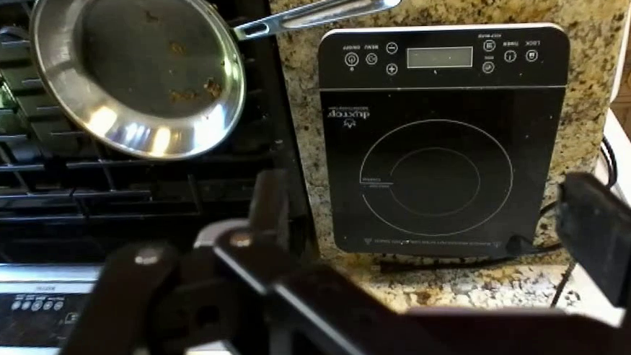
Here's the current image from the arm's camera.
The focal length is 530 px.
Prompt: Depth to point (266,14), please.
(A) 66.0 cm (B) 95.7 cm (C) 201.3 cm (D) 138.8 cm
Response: (A)

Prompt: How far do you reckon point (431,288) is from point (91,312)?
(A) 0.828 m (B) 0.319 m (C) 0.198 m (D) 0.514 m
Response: (A)

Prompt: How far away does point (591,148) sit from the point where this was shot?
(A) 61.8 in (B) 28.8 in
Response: (B)

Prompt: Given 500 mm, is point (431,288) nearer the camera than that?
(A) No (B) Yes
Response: (A)

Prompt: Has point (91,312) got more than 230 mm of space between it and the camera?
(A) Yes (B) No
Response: (B)

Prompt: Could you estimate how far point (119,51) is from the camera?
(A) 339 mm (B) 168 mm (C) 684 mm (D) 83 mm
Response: (C)

